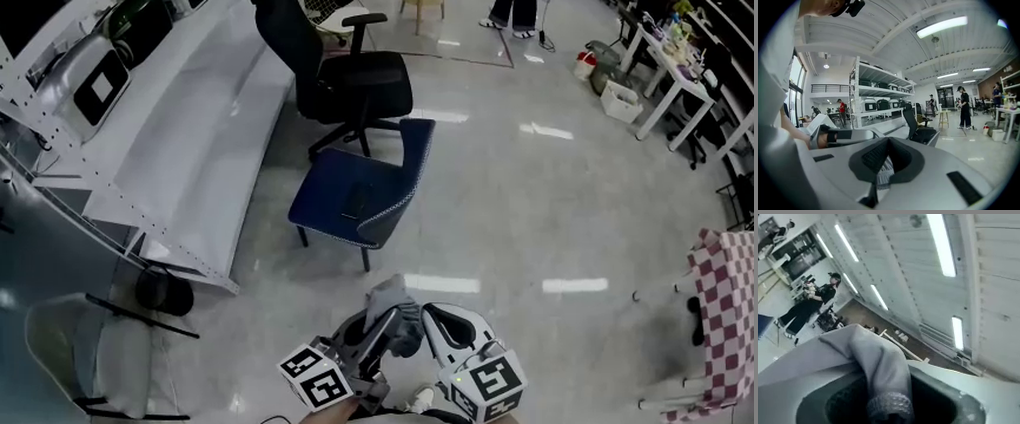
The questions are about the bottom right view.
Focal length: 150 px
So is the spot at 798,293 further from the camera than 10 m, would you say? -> no
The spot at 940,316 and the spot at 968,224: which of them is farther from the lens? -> the spot at 940,316
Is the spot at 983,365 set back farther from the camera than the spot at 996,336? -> yes
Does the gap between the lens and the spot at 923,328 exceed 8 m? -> no
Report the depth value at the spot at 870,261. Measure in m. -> 4.30 m
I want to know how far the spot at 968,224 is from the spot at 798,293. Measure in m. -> 5.30 m
